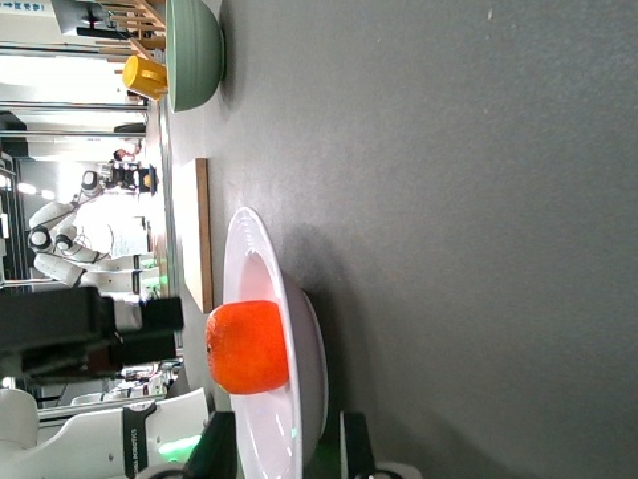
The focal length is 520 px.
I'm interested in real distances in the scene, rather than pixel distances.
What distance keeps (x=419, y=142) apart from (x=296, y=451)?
0.153m

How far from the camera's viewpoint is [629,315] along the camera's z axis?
0.369 feet

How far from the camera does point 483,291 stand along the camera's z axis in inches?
6.30

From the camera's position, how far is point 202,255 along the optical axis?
768mm

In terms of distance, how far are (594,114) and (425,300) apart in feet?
0.304

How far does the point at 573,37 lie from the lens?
0.125m

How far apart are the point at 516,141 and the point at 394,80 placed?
0.079 meters

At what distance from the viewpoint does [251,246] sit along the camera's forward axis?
0.338 meters

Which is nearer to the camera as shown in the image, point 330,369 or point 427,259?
point 427,259

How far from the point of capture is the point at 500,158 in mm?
151

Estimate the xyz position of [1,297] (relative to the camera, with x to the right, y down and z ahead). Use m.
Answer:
(-0.199, 0.037, 0.314)

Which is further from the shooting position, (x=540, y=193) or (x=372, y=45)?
(x=372, y=45)

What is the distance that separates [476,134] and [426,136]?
0.098ft

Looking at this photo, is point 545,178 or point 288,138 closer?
point 545,178

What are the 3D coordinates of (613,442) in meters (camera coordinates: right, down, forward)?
(0.068, 0.047, 0.116)

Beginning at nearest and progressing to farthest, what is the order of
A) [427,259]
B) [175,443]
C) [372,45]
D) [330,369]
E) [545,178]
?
[545,178], [427,259], [372,45], [330,369], [175,443]

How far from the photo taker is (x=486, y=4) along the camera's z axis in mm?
156

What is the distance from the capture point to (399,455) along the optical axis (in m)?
0.217

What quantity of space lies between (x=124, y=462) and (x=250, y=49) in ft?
2.069

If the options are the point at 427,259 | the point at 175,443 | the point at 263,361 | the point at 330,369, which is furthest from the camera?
the point at 175,443

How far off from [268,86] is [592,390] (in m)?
0.336

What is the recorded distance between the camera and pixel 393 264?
21.7 centimetres

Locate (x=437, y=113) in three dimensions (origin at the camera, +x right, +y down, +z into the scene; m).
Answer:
(0.041, -0.044, 0.182)
